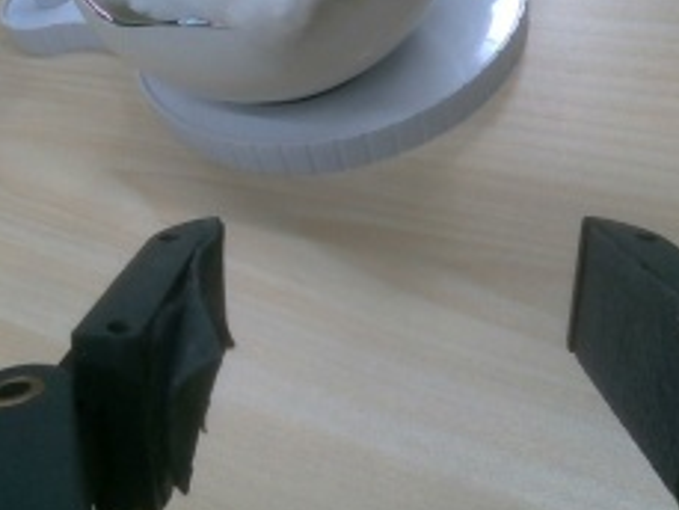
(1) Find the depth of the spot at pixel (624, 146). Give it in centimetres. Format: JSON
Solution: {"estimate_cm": 21.5}
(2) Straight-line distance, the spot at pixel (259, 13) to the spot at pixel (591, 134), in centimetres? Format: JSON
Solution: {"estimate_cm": 12.6}
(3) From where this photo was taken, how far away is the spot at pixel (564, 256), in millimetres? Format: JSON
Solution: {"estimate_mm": 197}
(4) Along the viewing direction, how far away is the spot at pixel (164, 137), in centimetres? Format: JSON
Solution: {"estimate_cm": 26.0}
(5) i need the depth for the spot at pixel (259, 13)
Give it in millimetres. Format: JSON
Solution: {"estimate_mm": 155}
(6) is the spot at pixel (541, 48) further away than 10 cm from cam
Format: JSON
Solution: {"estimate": true}
